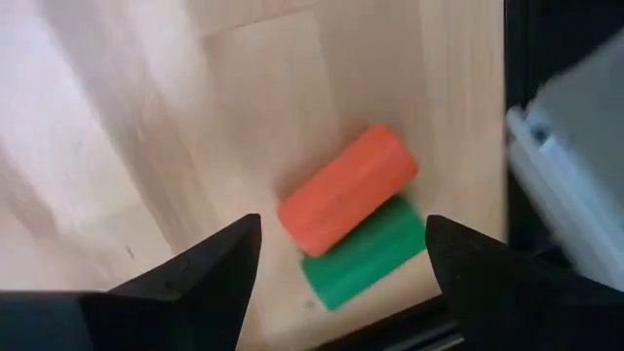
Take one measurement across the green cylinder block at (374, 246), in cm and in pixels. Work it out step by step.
True size ~ 6.1 cm
Edges: (312, 289), (421, 215)
Size in pixels = sqrt((421 - 312)**2 + (289 - 215)**2) = 132 px
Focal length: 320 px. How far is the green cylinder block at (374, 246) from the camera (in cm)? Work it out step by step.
Distance from the camera = focal length * true size / size in pixels = 320 * 6.1 / 132 = 14.8 cm
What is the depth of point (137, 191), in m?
0.133
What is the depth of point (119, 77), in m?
0.116
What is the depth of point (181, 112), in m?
0.125
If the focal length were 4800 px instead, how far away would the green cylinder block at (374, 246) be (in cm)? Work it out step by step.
Distance from the camera = focal length * true size / size in pixels = 4800 * 6.1 / 132 = 221.8 cm
